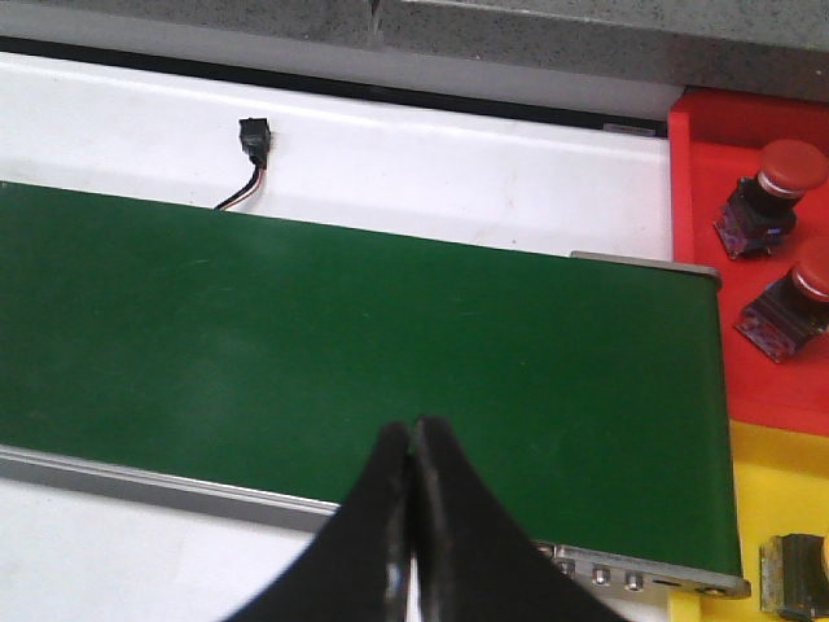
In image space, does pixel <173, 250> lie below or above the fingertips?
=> above
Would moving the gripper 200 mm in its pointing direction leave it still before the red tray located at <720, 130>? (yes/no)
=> yes
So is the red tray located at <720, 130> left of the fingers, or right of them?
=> right
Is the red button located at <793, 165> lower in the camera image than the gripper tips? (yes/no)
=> no
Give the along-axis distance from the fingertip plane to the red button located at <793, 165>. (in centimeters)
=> 26.7
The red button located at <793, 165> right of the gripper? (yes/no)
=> yes
